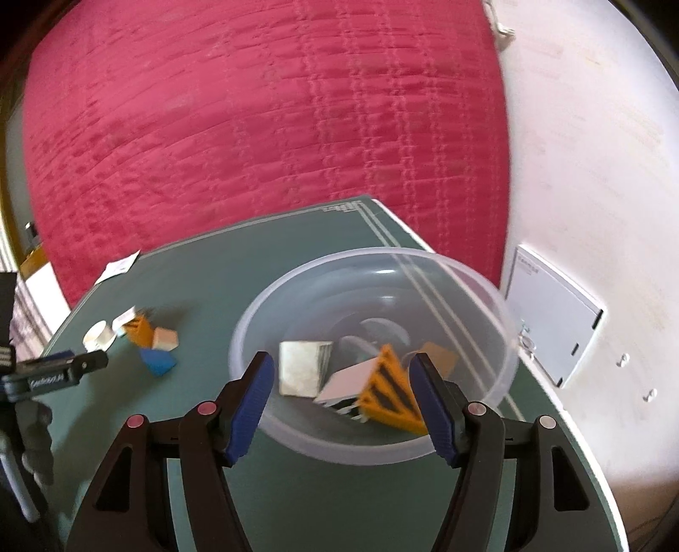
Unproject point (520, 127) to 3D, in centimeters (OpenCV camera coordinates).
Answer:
(55.2, -49.2, 54.3)

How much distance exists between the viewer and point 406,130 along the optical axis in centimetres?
56.6

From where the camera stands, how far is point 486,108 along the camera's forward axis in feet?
1.77

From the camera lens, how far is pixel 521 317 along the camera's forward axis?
78.1 centimetres

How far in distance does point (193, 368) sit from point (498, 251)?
937mm

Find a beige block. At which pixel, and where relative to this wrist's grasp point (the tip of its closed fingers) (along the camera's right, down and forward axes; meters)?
(301, 367), offset (-0.029, 0.022, 0.056)

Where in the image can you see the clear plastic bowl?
(501, 340)

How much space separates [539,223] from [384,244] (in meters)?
0.61

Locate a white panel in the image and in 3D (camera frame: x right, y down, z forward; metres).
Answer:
[552, 314], at (0.660, 0.083, 0.616)

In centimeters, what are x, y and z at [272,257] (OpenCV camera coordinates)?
(-10.5, -4.8, 39.5)

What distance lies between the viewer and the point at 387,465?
0.430 feet

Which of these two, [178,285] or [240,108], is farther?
[240,108]

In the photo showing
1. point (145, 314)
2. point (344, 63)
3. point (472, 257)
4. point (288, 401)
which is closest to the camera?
point (288, 401)

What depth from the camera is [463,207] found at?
0.69 metres

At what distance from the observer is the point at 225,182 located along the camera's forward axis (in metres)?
0.57

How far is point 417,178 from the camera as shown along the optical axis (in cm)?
63.4

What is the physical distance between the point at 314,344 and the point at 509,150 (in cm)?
84.9

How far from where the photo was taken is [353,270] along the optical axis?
0.29 metres

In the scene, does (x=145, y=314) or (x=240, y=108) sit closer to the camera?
(x=145, y=314)

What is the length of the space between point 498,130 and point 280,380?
85.2cm

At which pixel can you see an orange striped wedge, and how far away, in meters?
(393, 397), 0.128 meters
